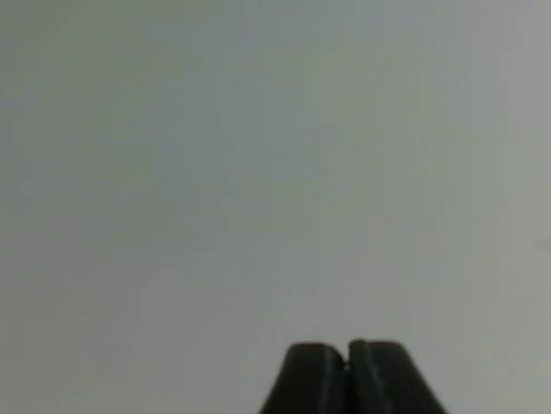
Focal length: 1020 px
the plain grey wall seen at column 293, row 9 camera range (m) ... 0.341
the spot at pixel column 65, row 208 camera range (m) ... 0.358
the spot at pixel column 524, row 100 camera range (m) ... 0.351
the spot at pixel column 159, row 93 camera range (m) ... 0.350
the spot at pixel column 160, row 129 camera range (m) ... 0.353
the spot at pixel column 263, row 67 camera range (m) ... 0.348
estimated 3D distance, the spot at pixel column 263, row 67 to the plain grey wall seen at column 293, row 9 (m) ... 0.022
